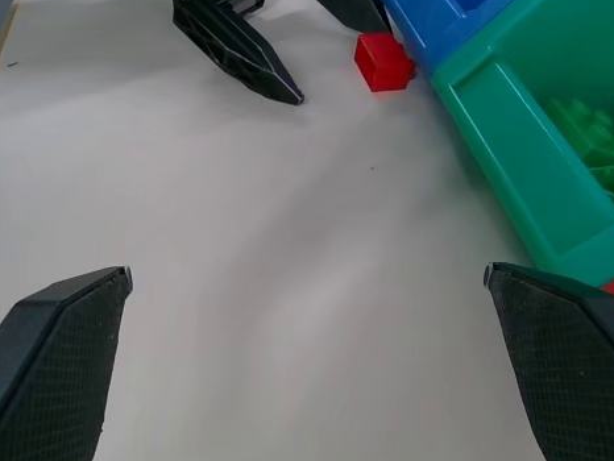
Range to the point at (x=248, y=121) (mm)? 262 millimetres
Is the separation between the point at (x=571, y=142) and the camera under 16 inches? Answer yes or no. yes
